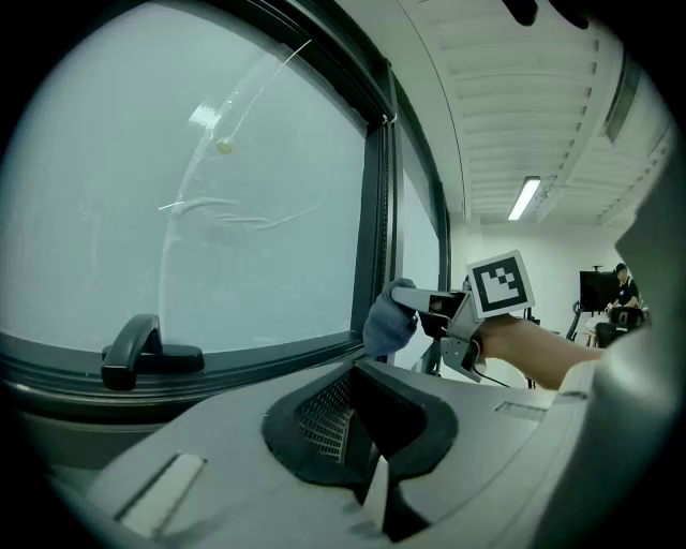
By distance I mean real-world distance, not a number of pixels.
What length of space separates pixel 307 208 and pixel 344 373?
29.4 centimetres

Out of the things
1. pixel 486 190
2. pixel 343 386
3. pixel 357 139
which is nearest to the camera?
pixel 343 386

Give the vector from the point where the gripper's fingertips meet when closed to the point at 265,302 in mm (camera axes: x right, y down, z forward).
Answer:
(-135, -9, 131)

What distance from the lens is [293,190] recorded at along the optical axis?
0.903 feet

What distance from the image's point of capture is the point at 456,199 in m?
2.209

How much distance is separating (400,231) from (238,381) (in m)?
0.454

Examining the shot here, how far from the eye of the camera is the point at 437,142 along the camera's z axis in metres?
1.264

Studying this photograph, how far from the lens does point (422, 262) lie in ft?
3.481

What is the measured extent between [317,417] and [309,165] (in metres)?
0.389

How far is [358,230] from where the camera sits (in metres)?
0.430

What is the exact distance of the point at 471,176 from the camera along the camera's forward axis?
1879 mm

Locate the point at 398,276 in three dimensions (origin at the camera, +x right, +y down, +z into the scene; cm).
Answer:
(13.7, 0.3, 40.4)

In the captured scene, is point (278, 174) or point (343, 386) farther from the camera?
point (278, 174)

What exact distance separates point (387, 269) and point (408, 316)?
162 mm

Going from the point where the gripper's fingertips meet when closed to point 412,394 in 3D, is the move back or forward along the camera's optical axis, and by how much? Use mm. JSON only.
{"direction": "back", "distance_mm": 49}

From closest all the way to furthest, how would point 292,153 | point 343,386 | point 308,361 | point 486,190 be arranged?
point 343,386, point 308,361, point 292,153, point 486,190

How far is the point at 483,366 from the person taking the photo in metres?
0.160

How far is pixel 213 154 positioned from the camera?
6.46 inches

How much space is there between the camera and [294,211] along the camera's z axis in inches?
11.00

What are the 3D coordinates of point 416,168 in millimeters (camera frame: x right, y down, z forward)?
(573, -851, 1099)

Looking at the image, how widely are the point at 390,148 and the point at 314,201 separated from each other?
0.340m

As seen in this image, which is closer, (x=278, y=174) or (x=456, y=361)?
(x=456, y=361)

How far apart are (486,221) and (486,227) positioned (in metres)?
0.155

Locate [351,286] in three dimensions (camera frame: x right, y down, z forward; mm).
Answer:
(15, 30, 405)

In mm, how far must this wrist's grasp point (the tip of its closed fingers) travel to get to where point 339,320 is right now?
269

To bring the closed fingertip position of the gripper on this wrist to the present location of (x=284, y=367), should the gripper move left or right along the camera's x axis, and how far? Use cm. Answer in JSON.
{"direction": "left", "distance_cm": 9.1}
